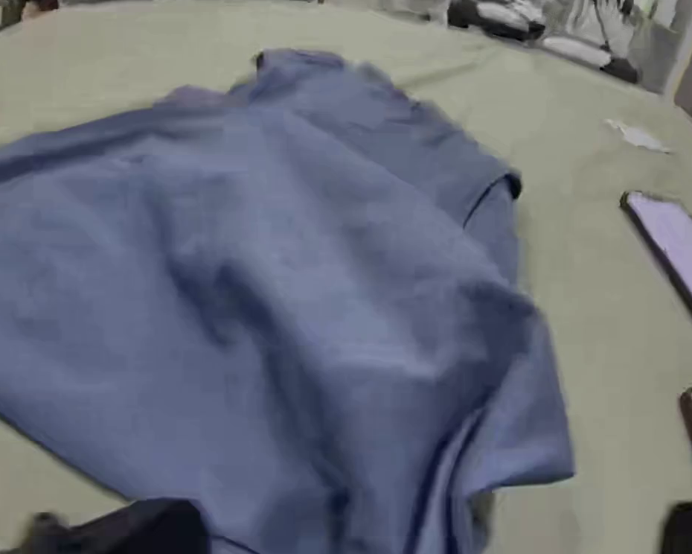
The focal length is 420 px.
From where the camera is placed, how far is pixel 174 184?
23.2 centimetres

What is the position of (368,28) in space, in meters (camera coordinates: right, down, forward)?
(0.023, -0.468, 0.720)

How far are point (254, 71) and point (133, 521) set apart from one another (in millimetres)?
491

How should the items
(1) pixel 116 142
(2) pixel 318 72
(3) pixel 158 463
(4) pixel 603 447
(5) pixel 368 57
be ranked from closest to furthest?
1. (3) pixel 158 463
2. (4) pixel 603 447
3. (1) pixel 116 142
4. (2) pixel 318 72
5. (5) pixel 368 57

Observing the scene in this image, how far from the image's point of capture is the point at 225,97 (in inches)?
14.36

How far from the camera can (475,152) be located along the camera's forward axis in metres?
0.305

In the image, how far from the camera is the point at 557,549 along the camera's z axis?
123 mm

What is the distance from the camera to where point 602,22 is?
2109 mm

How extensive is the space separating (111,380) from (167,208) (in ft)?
0.333

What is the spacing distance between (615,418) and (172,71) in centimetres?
54.7

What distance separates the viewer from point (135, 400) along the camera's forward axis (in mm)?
149

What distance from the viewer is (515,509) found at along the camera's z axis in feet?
0.448

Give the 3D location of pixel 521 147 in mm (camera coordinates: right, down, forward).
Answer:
(165, -128, 372)

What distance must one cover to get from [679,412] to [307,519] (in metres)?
0.191

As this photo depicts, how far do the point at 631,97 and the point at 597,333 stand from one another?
0.718m

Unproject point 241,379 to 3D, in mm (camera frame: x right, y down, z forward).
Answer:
(-41, 38, 158)

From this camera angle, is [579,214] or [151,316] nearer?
[151,316]

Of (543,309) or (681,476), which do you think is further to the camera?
(543,309)

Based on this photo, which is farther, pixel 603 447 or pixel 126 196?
pixel 126 196

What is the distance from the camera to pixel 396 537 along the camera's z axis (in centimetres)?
11.0

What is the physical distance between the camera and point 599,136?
43.5 cm

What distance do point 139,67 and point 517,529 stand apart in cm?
59.9

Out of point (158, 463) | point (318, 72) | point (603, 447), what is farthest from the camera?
point (318, 72)
